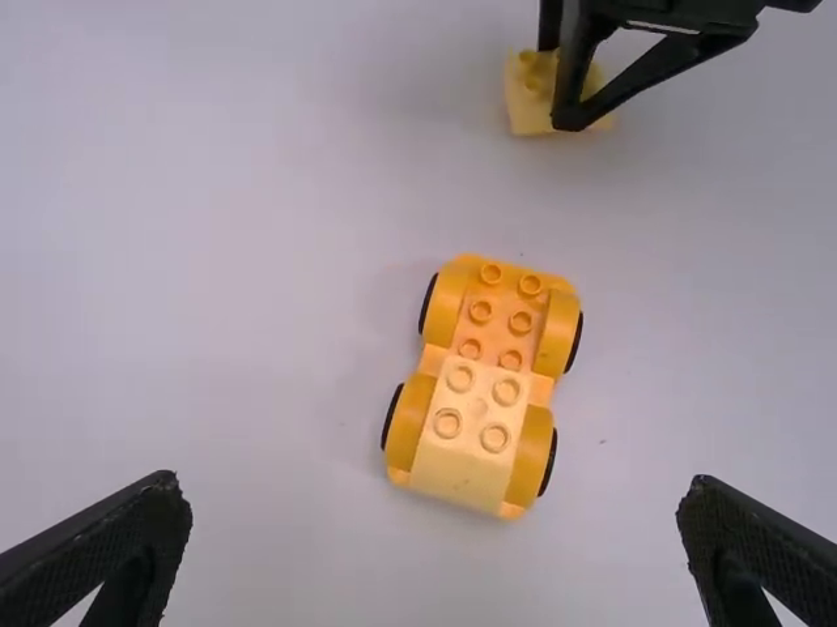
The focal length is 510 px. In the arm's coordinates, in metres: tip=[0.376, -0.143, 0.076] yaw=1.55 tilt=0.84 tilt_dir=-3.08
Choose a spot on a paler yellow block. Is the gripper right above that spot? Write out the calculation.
Paler yellow block: pixel (468, 438)
Spot straight below the gripper: (458, 512)
Offset right in the picture ≈ 0.006 m
Offset up in the picture ≈ 0.022 m
Picture right, in the arm's axes = (cos(yaw), sin(yaw)) = (cos(1.55), sin(1.55)) = (0.021, 1.000)
Picture up, in the arm's axes = (-sin(yaw), cos(yaw)) = (-1.000, 0.021)
Move = offset right · picture right + offset up · picture up = 0.006 · (0.021, 1.000) + 0.022 · (-1.000, 0.021) = (-0.022, 0.006) m
Target = tip + move = (0.376, -0.143) + (-0.022, 0.006) = (0.354, -0.137) m
Length of the move = √((-0.022)² + 0.006²) = 0.023 m
Lined up (within 0.02 m)? 0.023 ≥ 0.02, so no
